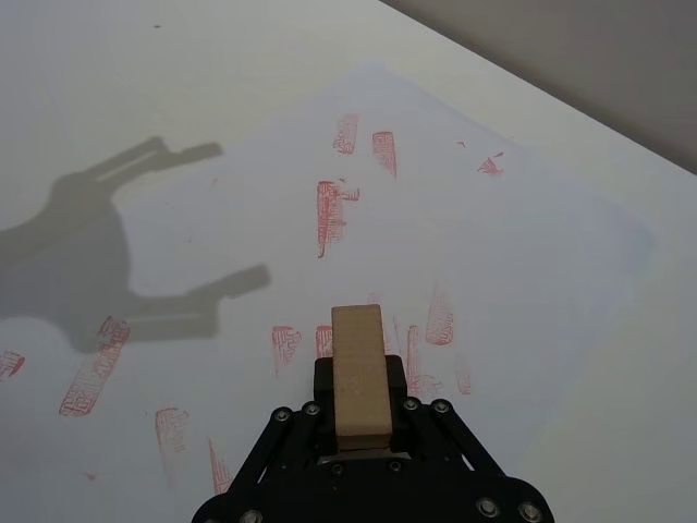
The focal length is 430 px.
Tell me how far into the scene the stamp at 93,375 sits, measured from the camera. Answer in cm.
about 18 cm
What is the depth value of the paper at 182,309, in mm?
about 194 mm
